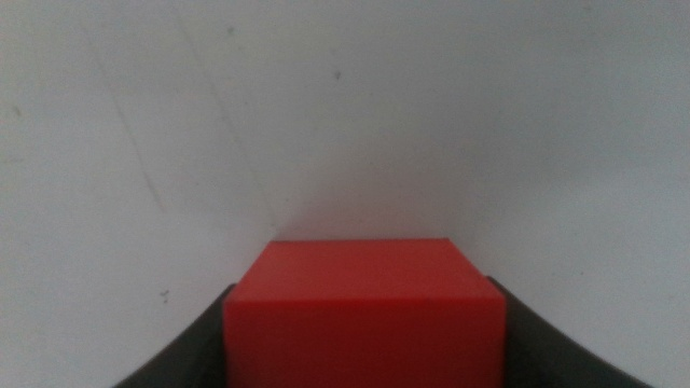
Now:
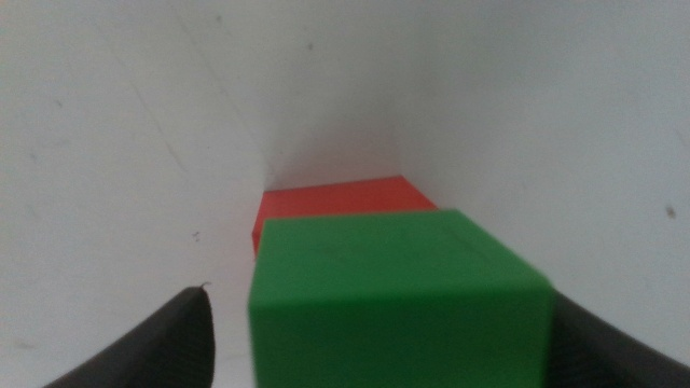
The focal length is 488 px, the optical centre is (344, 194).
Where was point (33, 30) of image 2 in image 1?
[1, 19]
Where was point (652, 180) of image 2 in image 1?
out of view
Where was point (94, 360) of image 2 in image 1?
on the gripper
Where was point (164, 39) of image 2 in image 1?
[160, 47]
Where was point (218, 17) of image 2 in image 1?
[230, 29]
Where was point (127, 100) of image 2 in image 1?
[103, 116]
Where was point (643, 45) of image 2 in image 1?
out of view
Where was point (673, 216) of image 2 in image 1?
out of view
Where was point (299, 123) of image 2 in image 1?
[313, 166]
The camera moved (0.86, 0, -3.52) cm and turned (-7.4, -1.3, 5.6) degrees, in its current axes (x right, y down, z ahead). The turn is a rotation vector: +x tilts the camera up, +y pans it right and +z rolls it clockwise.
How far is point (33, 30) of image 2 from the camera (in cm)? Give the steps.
In image 1: (1, 19)
Lens distortion: small
Without the rotation = (1, 19) rotated by (7.4, 1.3, -5.6) degrees = (-19, -16)
Shift in x = -19 − 33 = -52 px
Pixels from centre = -19 − 344 = -363 px
Depth = (focal length × move right − pixels from centre × move ahead) ÷ shift = (488 × 0.86 − (-363) × (-3.52)) ÷ (-52) = (419.68 − 1277.76) ÷ (-52) = -858.08 ÷ (-52) = 16.5 cm
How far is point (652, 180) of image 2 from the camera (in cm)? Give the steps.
In image 1: out of view, so can't triangulate
Depth by eye ≈ 18.9 cm
